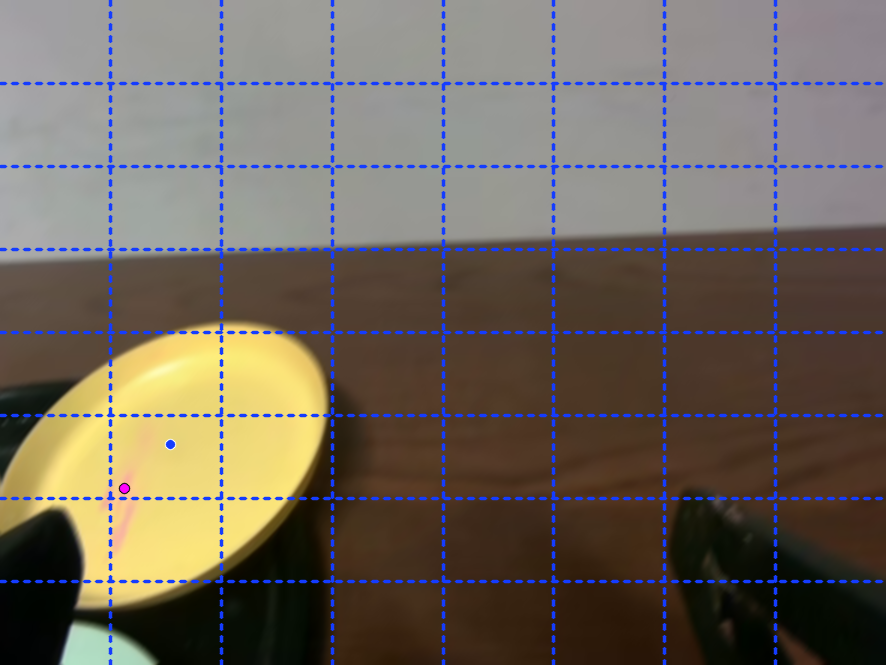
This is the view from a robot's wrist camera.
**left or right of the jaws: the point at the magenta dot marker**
left

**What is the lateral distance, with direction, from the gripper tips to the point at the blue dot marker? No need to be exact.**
left 11 cm

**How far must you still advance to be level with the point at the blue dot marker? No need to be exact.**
about 22 cm

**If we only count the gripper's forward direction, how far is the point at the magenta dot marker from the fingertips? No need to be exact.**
about 19 cm

